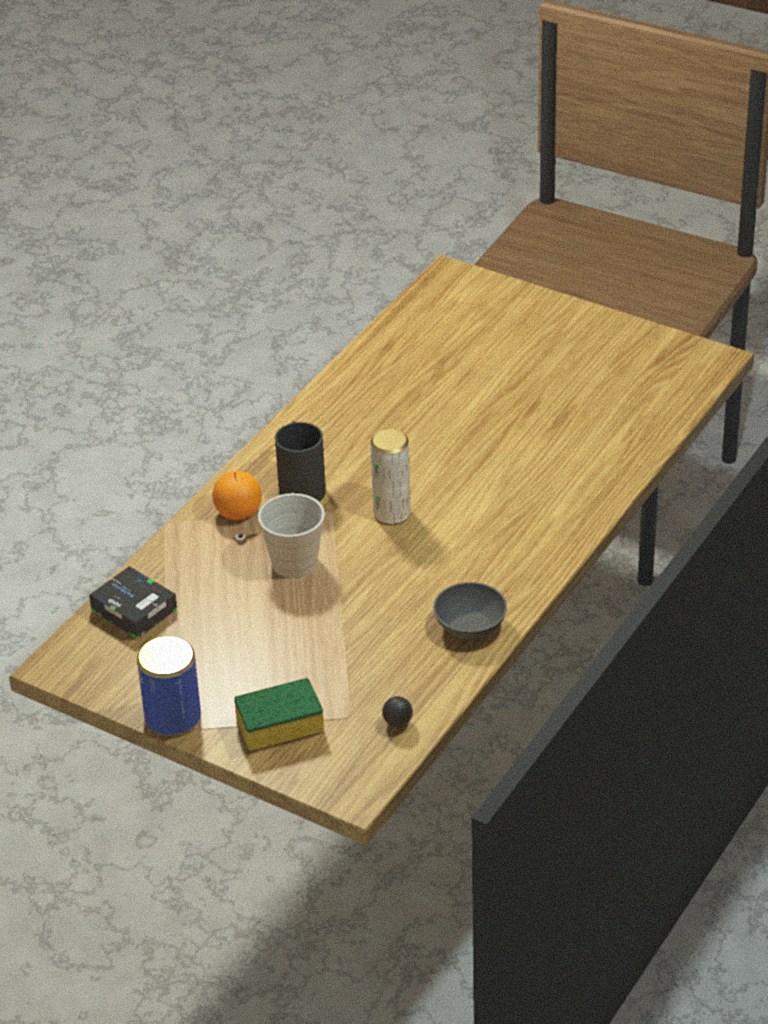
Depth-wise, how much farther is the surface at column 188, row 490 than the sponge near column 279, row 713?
It's 1.43 metres farther away.
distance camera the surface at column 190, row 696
Looks like 3.13 metres.
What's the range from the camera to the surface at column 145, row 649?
I'd say 3.12 metres.
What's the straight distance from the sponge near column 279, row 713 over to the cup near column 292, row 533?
Somewhere around 0.37 metres.
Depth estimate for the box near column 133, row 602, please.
I'd say 3.31 metres.
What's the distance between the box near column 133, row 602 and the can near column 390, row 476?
It's about 0.40 metres.
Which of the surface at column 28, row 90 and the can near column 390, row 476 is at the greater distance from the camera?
The farther one is the surface at column 28, row 90.
